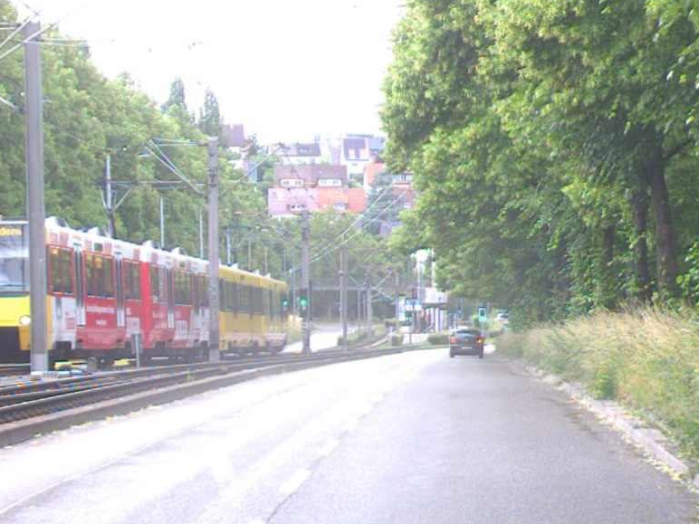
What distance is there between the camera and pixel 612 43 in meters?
40.1

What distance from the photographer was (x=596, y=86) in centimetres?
4543

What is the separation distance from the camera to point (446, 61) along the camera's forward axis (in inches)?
2037

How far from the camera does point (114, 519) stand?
20.3 meters

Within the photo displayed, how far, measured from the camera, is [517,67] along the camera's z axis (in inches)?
1935

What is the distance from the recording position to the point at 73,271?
6357cm

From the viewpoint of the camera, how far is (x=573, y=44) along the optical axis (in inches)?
1644

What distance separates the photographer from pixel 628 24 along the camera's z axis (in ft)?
132

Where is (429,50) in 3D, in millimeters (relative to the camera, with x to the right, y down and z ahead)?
(1603, -4206, 62061)

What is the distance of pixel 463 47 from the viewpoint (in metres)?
51.6
